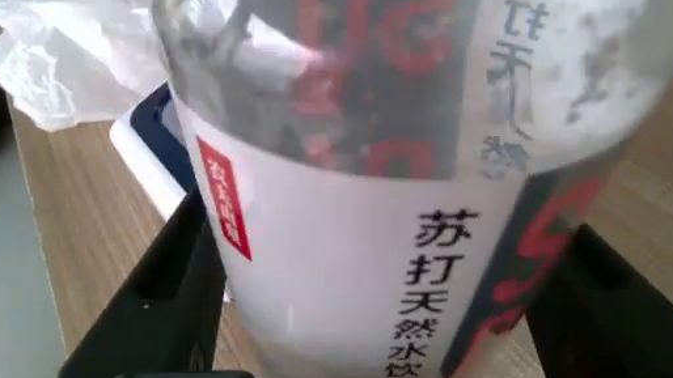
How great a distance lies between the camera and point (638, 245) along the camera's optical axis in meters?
0.185

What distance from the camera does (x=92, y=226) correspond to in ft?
0.793

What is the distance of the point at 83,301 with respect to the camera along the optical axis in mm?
214

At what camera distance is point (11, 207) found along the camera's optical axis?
3.921 feet

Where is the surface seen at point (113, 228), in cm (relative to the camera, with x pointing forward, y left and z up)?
(23.8, 12.7, -2.2)

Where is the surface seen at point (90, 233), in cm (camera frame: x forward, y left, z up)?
(23.9, 14.1, -2.6)

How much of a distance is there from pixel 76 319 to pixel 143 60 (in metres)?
0.161

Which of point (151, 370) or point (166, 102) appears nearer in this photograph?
point (151, 370)

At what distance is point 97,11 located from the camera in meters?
0.246

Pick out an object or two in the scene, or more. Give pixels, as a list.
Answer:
- bottle (432, 149)

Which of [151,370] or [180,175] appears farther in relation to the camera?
[180,175]

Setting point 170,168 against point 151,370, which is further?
point 170,168

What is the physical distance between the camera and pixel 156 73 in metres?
0.274

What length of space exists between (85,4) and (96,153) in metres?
0.093

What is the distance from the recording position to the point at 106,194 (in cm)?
25.5

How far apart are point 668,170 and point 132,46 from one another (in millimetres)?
301

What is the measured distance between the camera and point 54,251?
0.235 metres

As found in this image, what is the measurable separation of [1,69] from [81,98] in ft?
0.277
